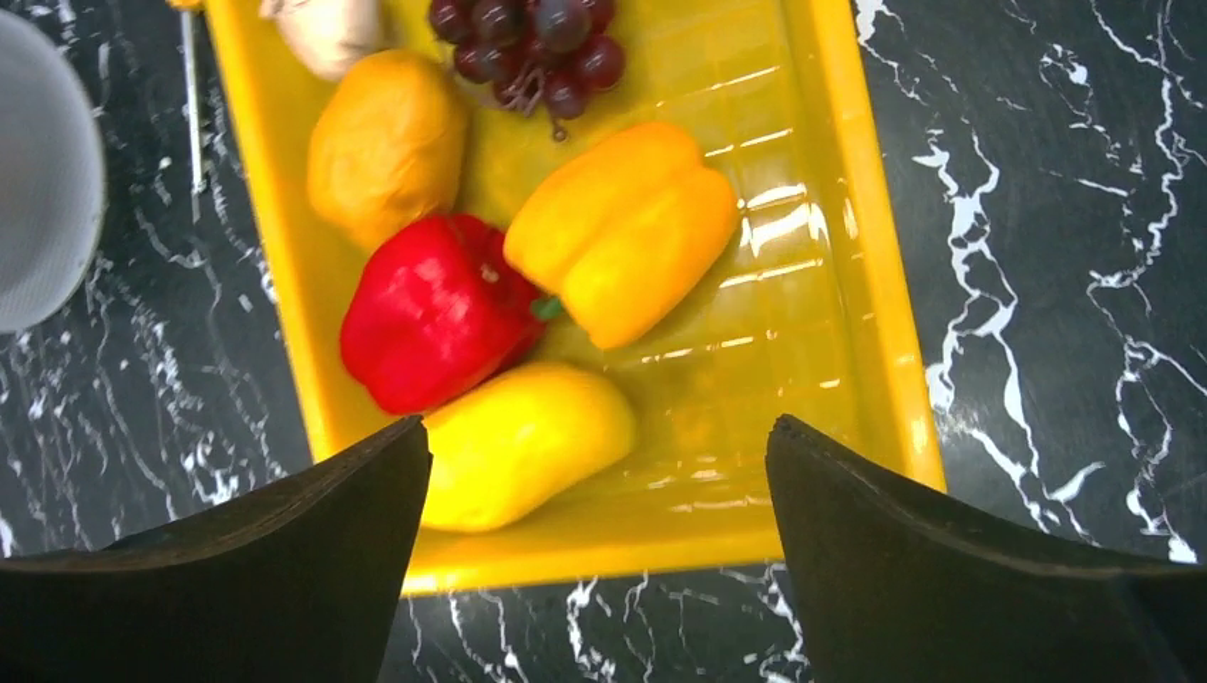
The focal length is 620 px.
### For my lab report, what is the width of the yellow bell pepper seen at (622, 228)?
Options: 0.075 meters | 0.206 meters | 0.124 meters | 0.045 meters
0.075 meters

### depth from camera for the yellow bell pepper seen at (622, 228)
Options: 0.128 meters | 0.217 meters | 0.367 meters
0.217 meters

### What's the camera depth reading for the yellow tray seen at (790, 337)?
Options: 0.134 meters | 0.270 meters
0.270 meters

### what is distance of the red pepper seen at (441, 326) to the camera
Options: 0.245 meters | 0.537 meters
0.245 meters

